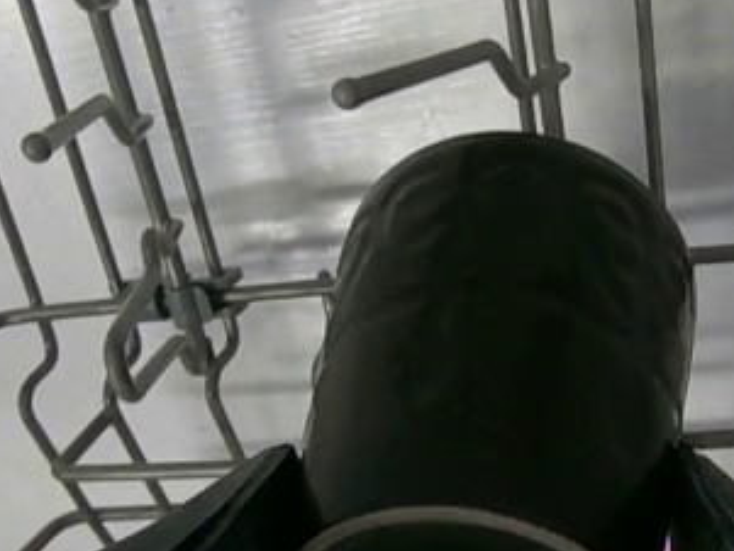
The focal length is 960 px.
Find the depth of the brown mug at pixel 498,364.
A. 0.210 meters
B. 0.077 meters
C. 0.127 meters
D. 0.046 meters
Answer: C
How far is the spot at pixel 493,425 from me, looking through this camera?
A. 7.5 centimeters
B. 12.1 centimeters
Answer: B
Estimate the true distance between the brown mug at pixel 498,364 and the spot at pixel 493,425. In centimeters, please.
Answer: 0.9 centimeters
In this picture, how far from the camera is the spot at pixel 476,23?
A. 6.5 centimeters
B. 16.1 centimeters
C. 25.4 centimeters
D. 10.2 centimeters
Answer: C
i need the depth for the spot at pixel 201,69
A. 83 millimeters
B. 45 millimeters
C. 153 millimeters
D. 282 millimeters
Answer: D
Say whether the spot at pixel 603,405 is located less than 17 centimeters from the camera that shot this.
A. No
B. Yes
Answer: B
